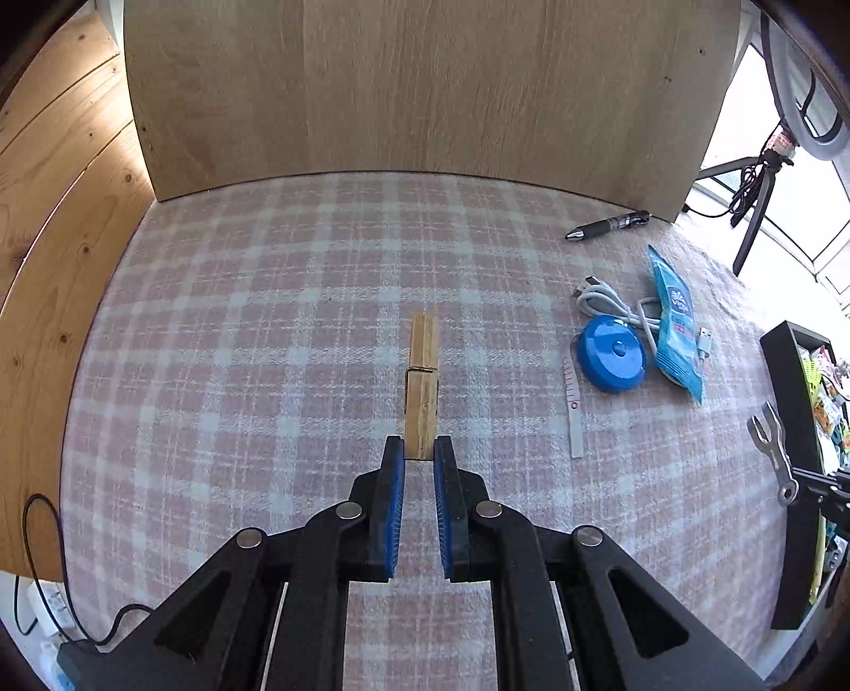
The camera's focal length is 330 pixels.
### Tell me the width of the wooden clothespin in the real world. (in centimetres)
1.3

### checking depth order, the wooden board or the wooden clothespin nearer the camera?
wooden clothespin

